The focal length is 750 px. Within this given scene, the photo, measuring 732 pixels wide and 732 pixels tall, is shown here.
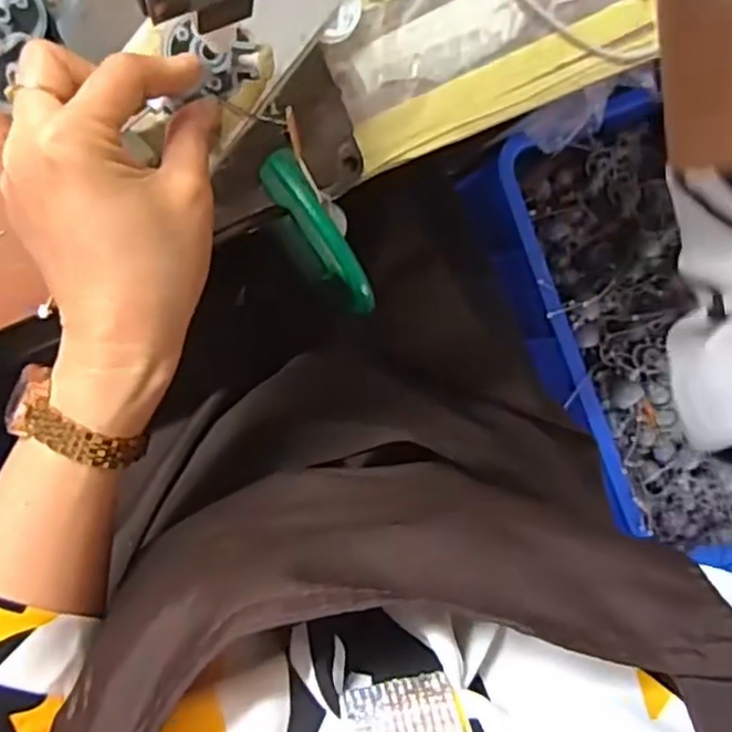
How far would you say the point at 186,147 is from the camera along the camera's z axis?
29.7 centimetres

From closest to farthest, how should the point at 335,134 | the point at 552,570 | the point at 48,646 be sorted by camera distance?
the point at 552,570, the point at 48,646, the point at 335,134

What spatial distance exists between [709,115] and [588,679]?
18.0 centimetres

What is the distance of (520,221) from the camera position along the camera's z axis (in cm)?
80.4

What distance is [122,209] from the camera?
0.859 feet

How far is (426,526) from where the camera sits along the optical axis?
26.7 centimetres

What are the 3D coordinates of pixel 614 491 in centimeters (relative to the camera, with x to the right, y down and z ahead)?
(28.4, 14.3, 85.3)

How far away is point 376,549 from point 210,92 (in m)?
0.21

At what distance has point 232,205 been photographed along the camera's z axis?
1.162 feet

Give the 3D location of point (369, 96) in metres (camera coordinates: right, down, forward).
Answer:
(0.002, -0.144, 0.400)

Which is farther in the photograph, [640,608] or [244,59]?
[244,59]

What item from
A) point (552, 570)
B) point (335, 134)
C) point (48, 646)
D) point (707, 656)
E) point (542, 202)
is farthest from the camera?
point (542, 202)

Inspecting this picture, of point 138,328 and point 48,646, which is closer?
point 138,328

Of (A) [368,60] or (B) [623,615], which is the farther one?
(A) [368,60]

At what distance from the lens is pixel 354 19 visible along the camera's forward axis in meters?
0.39

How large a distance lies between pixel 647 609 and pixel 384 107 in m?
0.28

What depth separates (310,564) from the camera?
231 millimetres

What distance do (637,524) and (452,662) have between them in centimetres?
68.4

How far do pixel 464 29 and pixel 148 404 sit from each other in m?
0.27

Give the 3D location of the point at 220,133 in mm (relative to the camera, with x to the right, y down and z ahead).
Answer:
(-64, -103, 330)

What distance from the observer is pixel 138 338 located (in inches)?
11.02

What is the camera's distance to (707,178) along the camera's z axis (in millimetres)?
251

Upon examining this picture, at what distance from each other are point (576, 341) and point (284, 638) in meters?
0.64
